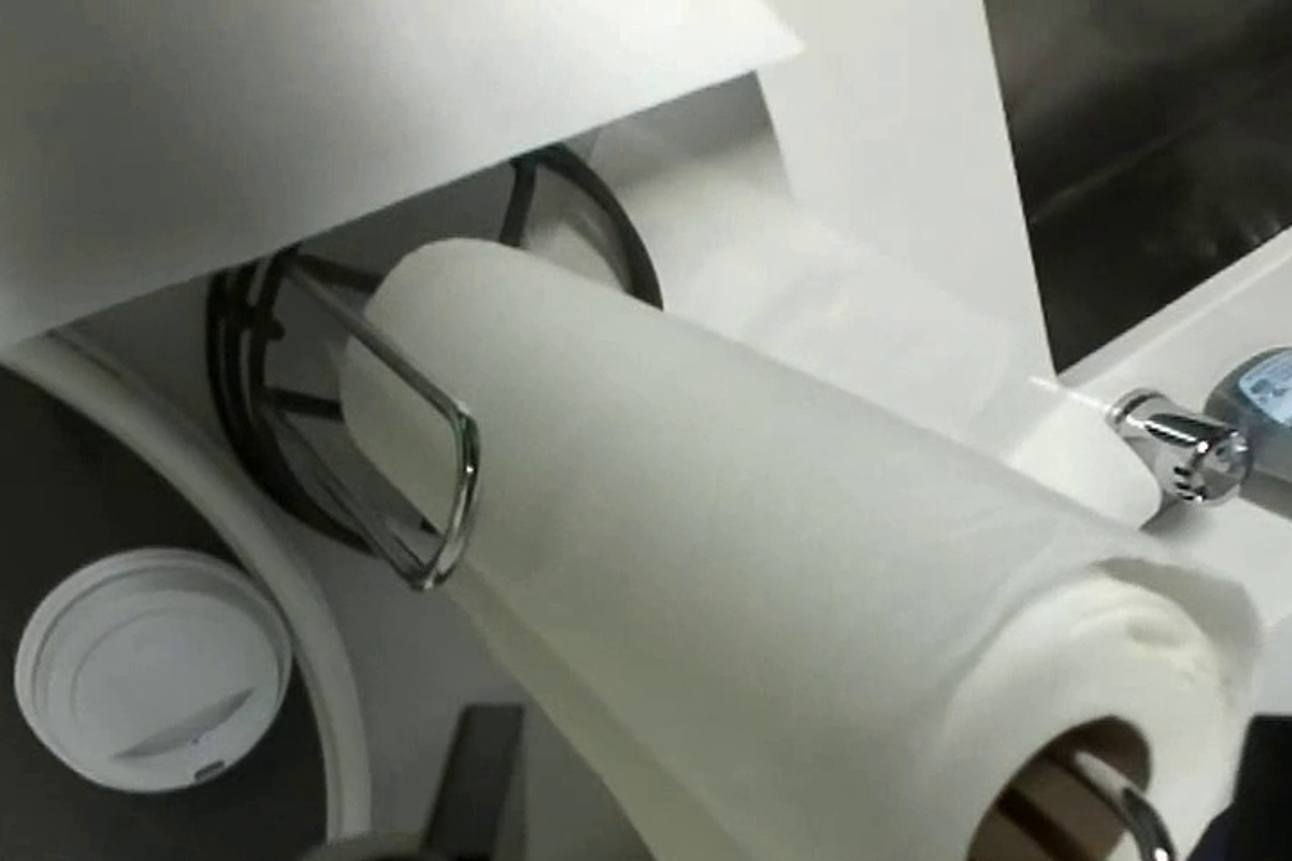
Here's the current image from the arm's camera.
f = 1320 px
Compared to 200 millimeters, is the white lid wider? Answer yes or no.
No

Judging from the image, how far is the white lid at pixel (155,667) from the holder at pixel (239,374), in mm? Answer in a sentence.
The segment joining the white lid and the holder has a length of 105 millimeters.

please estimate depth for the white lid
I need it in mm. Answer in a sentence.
From where the picture was taken, the white lid is about 454 millimeters away.

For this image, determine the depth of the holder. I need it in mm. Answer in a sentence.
The holder sits 447 millimeters from the camera.

